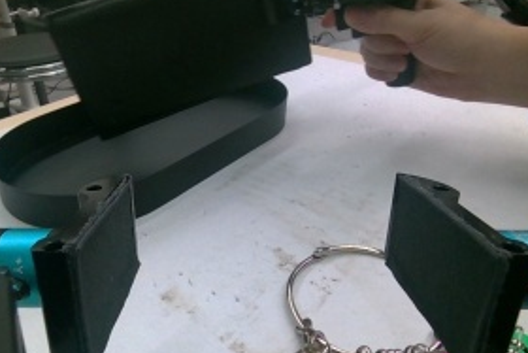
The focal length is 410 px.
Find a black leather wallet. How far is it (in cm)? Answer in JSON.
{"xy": [166, 44], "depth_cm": 30.9}
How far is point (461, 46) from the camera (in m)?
0.314
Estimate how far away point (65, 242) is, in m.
0.072
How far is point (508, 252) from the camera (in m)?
0.070
